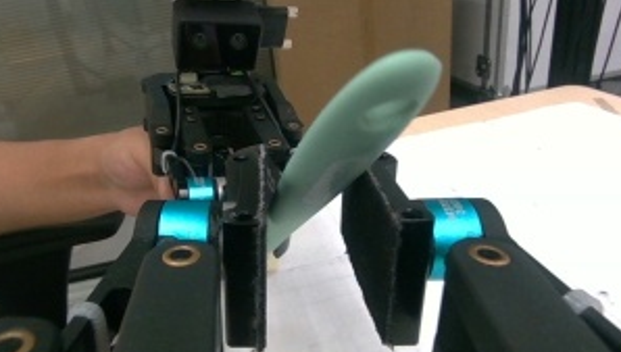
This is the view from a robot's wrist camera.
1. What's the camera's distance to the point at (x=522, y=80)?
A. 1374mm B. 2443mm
A.
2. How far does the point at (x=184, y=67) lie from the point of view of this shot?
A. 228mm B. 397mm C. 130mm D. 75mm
A.
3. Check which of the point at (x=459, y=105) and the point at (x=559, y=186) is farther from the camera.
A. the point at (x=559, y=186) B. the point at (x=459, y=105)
B.
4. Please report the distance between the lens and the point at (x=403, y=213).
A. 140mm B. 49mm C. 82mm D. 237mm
C.
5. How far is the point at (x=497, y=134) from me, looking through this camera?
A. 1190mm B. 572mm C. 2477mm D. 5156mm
B.
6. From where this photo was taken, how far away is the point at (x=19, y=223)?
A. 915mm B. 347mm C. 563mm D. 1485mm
B.
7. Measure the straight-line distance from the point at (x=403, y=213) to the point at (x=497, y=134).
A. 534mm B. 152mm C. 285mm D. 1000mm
A.
